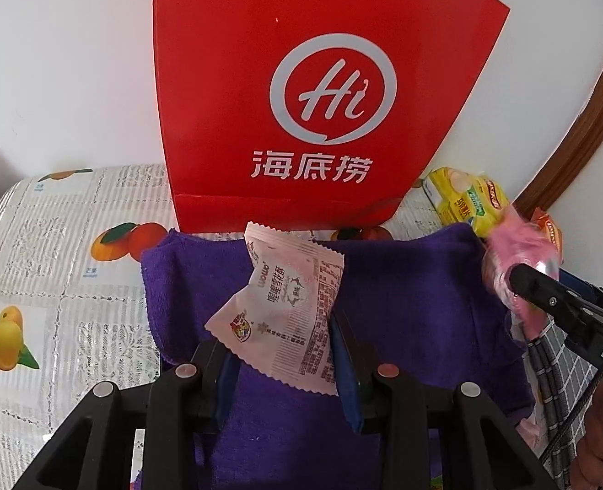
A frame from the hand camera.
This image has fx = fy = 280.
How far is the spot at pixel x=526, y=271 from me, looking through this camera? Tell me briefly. The spot at pixel x=526, y=271 appears at a camera distance of 13.4 cm.
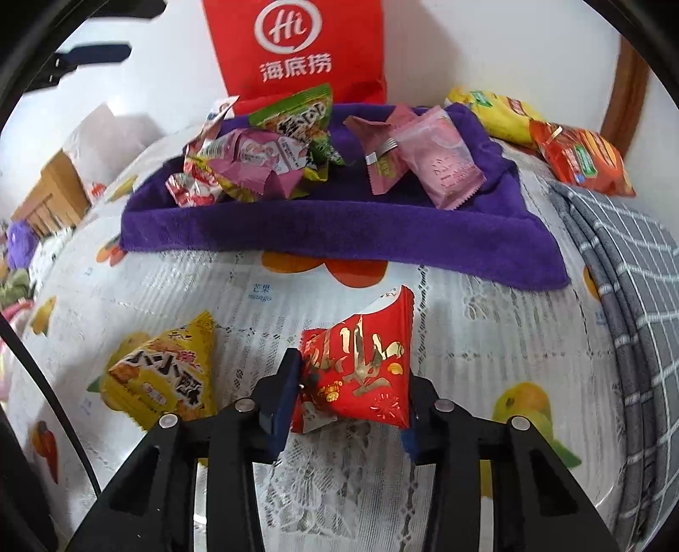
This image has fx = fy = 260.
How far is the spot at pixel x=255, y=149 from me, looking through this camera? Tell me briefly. The spot at pixel x=255, y=149 appears at a camera distance of 14.1 cm.
